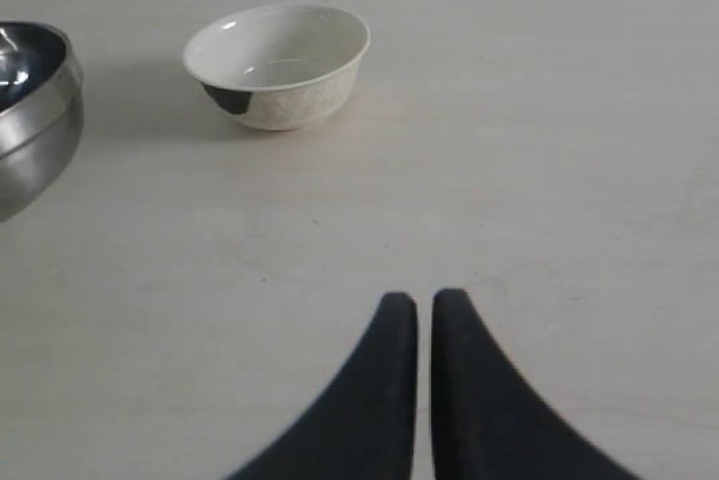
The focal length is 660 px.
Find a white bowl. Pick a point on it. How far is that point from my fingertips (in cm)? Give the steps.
Where the fingertips would meet: at (423, 338), depth: about 12.0 cm
White bowl: at (277, 65), depth: about 50.3 cm
Ahead = object depth - fingertip depth = 50.3 - 12.0 = 38.3 cm
Right of the fingertips: about -11.3 cm
Down from the fingertips: about -10.6 cm
Total distance = sqrt(ahead^2 + right^2 + down^2) = sqrt(38.3^2 + (-11.3)^2 + (-10.6)^2) = 41.3 cm
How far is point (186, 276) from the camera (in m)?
0.36
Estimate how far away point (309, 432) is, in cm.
7.3
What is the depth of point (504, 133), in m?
0.45
